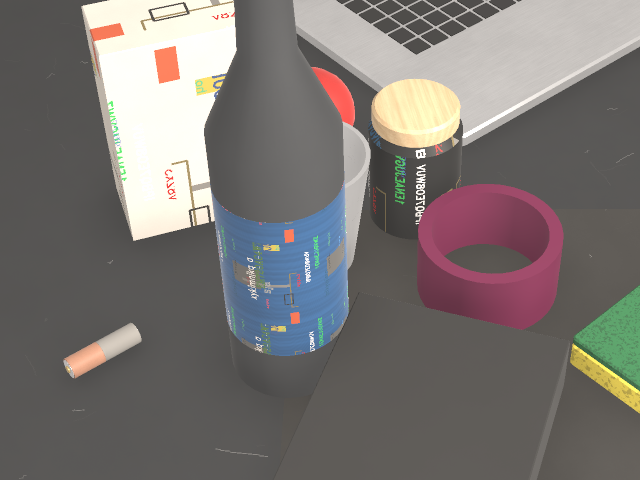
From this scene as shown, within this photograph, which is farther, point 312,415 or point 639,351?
point 639,351

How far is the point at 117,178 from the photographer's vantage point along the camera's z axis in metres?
0.924

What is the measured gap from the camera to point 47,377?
0.835 metres

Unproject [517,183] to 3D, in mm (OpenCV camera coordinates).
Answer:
(144, -41, 952)

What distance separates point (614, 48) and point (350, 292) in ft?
1.088

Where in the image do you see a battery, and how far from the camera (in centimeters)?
(102, 350), 83.3 centimeters

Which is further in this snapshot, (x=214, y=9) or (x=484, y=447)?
(x=214, y=9)

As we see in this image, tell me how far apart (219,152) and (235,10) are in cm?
8.0

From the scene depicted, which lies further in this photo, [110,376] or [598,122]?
[598,122]

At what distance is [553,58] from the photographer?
103.9 centimetres

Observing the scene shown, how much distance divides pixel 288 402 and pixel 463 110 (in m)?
0.300

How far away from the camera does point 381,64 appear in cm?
104.2

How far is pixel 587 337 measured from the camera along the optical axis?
808 millimetres

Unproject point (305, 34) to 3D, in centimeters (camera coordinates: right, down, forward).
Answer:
(-1.2, -17.0, 108.3)

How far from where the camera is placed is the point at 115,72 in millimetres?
823

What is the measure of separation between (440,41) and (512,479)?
1.486ft

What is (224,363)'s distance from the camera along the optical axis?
839 millimetres

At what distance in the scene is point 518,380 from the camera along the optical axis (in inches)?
30.05
